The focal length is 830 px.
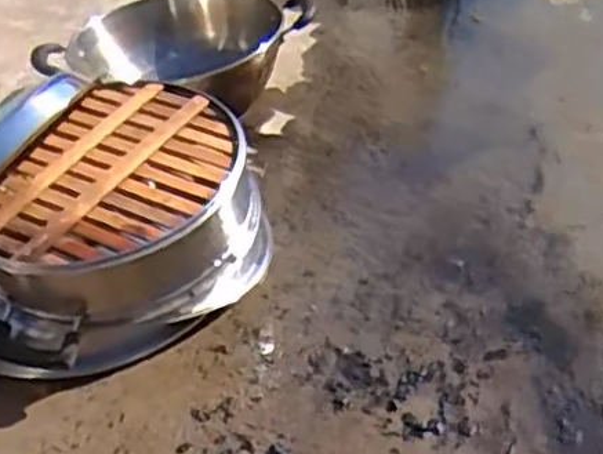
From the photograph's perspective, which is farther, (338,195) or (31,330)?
(338,195)

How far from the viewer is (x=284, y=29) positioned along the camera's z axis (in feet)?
4.445

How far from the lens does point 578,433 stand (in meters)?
0.796

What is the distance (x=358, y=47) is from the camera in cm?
150.8

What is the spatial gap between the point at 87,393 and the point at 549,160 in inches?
26.94

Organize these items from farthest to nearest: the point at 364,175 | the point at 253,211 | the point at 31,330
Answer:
1. the point at 364,175
2. the point at 253,211
3. the point at 31,330

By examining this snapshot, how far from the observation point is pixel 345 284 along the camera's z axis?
3.322 ft

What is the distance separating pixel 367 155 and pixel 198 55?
1.302 feet

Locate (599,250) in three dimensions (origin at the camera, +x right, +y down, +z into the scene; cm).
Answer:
(36.4, 2.8, 99.2)

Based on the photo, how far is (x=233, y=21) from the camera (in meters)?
1.401

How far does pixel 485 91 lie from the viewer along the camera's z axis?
4.448ft

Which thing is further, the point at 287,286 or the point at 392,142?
the point at 392,142

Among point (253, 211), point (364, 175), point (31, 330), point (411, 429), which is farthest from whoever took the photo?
point (364, 175)

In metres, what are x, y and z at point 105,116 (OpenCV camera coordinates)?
(-0.241, -0.136, 1.052)

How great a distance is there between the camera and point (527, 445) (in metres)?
0.797

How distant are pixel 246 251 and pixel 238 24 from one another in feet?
1.635

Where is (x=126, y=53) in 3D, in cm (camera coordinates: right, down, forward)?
(-28.8, -28.6, 140.7)

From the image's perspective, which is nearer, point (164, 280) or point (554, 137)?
point (164, 280)

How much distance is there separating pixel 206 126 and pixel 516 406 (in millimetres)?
492

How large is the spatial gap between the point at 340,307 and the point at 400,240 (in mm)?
135

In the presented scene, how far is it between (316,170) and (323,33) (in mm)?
453

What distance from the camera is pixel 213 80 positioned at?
1.321 meters

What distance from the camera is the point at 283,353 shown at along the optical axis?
0.933m
